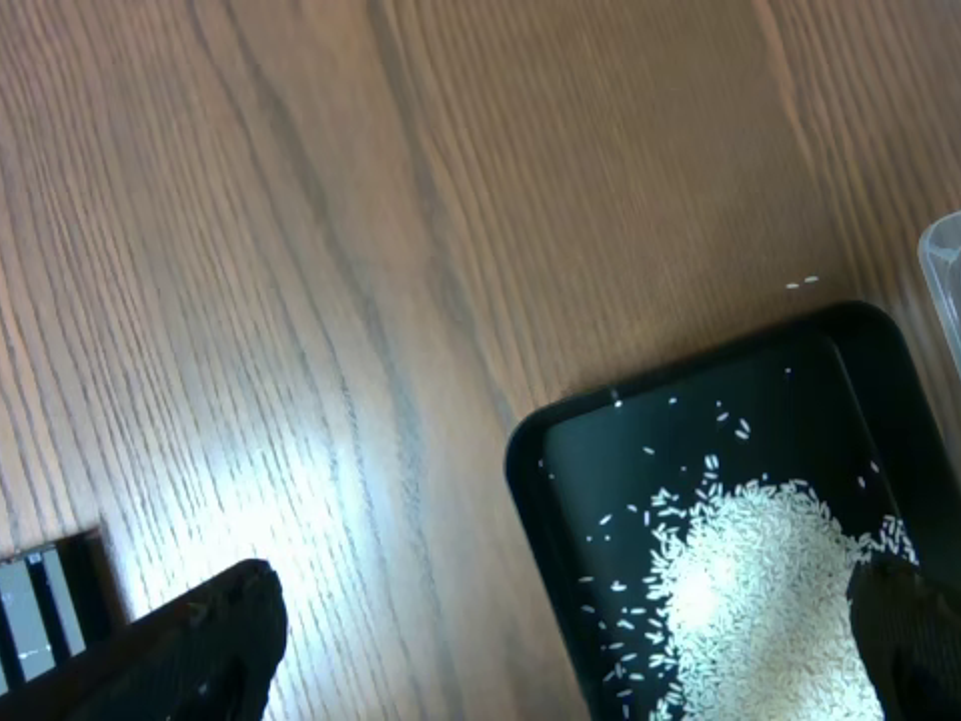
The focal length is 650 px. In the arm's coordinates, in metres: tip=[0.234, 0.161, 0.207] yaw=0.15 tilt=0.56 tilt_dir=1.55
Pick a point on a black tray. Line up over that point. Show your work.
Black tray: at (819, 381)
Going straight down, the gripper lands at: (511, 474)
Offset right in the picture ≈ 0.153 m
Offset up in the picture ≈ 0.047 m
Picture right, in the arm's axes = (cos(yaw), sin(yaw)) = (cos(0.15), sin(0.15)) = (0.989, 0.149)
Picture up, in the arm's axes = (-sin(yaw), cos(yaw)) = (-0.149, 0.989)
Move = offset right · picture right + offset up · picture up = 0.153 · (0.989, 0.149) + 0.047 · (-0.149, 0.989) = (0.144, 0.069) m
Target = tip + move = (0.234, 0.161) + (0.144, 0.069) = (0.378, 0.230) m
Distance to move = √(0.144² + 0.069²) = 0.160 m
Lined up to begin with (within 0.02 m)? 0.160 ≥ 0.02, so no
